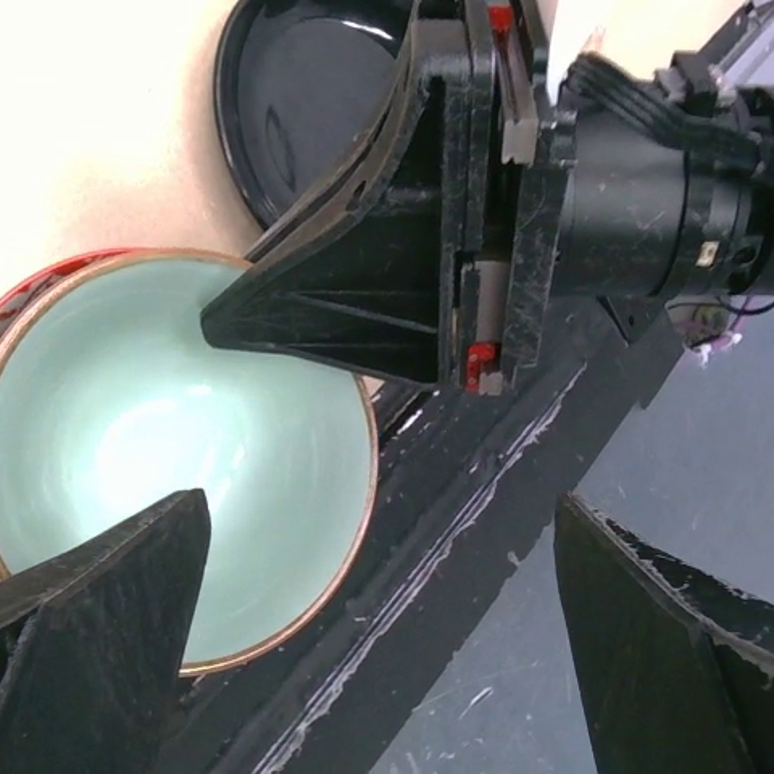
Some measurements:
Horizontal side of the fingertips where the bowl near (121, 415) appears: left
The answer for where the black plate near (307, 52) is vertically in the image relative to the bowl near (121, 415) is up.
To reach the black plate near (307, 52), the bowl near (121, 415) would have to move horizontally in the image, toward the right.
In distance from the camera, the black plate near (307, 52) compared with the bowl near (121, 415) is farther.
